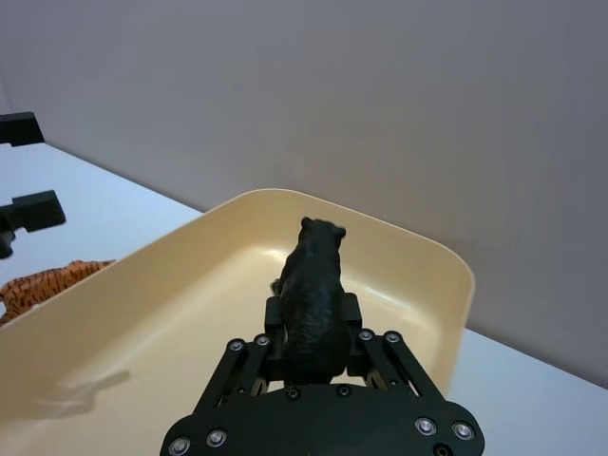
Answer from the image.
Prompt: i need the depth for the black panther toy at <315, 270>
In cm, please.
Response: 16.0

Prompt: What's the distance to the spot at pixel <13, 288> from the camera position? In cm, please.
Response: 30.1

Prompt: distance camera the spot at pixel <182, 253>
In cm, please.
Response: 35.1

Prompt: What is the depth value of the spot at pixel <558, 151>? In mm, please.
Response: 284

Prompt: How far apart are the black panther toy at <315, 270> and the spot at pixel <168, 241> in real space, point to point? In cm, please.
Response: 21.4

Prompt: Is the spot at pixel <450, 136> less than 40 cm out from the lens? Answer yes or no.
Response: Yes.

